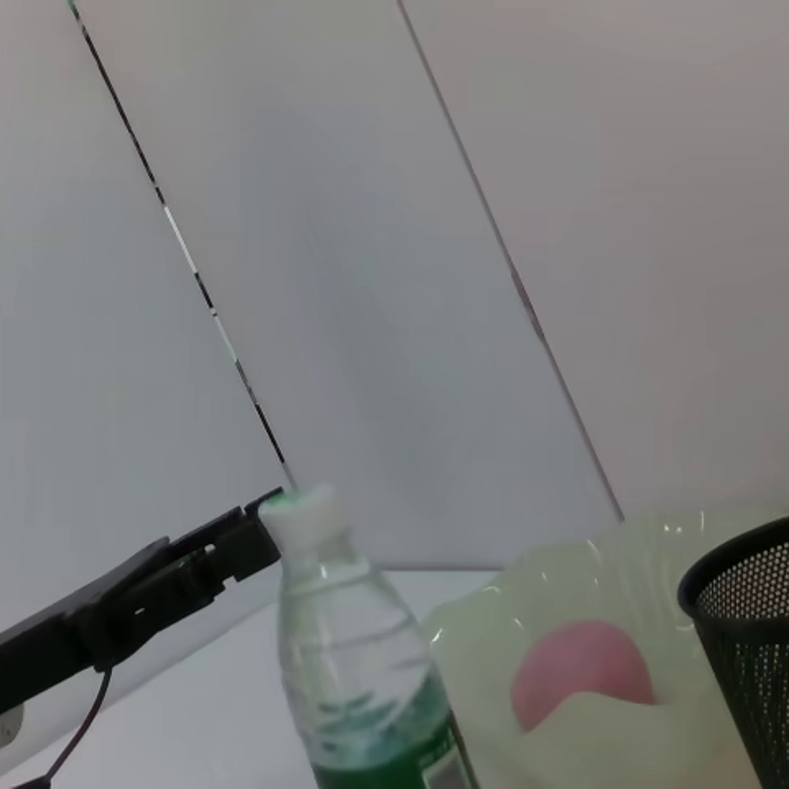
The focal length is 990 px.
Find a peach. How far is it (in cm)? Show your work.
Position in the image: (581, 678)
Edge pixels: (511, 685), (641, 657)
Size in the image = √((641 - 511)² + (685 - 657)²) = 133 px
True size ≈ 6.4 cm
Distance from the camera = focal length · true size / size in the image = 990 · 6.4 / 133 = 47.6 cm
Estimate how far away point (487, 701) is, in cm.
53.8
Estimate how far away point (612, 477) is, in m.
0.65
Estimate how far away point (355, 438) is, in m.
0.87
